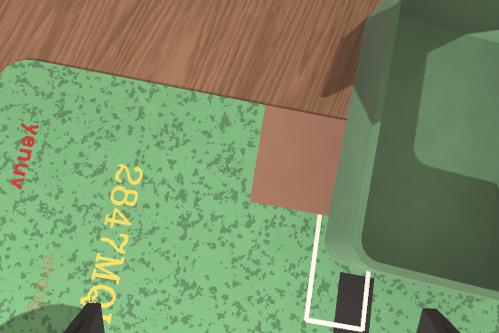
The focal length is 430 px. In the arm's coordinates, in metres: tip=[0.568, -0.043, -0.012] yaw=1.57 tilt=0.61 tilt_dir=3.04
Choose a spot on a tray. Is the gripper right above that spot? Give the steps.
Tray: at (432, 140)
Spot straight below the gripper: (232, 294)
Gap right in the image ≈ 0.097 m
Gap up in the image ≈ 0.073 m
Image right, in the arm's axes = (cos(yaw), sin(yaw)) = (cos(1.57), sin(1.57)) = (0.001, 1.000)
Image up, in the arm's axes = (-sin(yaw), cos(yaw)) = (-1.000, 0.001)
Move = gap right × image right + gap up × image up = 0.097 × (0.001, 1.000) + 0.073 × (-1.000, 0.001) = (-0.073, 0.097) m
Target = tip + move = (0.568, -0.043) + (-0.073, 0.097) = (0.495, 0.054) m
Distance to move = √((-0.073)² + 0.097²) = 0.121 m
Lined up (within 0.02 m)? 0.121 ≥ 0.02, so no
